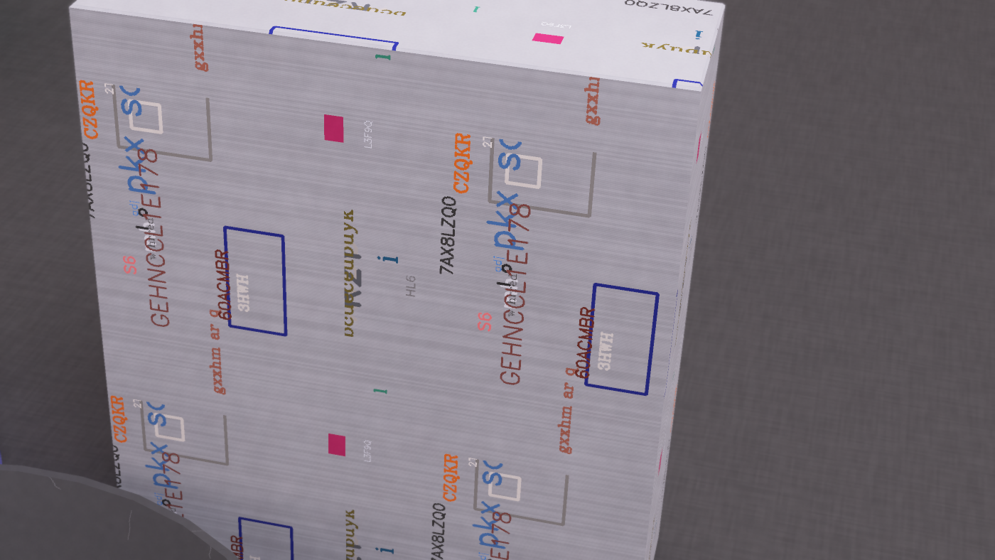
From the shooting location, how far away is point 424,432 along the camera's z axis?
491 millimetres

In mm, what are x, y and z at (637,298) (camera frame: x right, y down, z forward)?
(39, 5, 450)

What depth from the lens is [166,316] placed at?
49.0 cm

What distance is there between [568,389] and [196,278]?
0.115 m

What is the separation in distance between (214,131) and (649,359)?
13.8 centimetres

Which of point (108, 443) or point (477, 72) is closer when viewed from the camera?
point (477, 72)

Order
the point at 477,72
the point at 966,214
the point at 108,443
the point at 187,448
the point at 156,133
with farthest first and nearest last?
the point at 966,214, the point at 108,443, the point at 187,448, the point at 156,133, the point at 477,72

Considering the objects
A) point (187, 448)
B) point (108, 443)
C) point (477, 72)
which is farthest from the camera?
point (108, 443)

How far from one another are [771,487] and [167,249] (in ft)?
0.813

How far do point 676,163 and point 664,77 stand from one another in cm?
2.3

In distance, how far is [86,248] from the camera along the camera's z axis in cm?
72.1

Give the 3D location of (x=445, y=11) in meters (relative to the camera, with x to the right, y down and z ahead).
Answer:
(-0.014, -0.075, 0.450)

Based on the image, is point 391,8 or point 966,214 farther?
point 966,214

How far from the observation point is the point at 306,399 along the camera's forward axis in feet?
1.622

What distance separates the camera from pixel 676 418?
24.89 inches

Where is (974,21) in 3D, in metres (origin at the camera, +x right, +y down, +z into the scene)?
(0.294, -0.159, 0.998)

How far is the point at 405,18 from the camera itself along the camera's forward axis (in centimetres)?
44.5

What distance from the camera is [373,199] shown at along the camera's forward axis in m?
0.453

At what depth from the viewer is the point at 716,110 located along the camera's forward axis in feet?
2.863

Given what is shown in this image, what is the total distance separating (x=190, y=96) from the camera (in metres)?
0.449

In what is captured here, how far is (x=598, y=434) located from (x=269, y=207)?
0.383 feet

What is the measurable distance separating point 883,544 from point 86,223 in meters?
0.384

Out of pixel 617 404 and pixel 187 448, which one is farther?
pixel 187 448
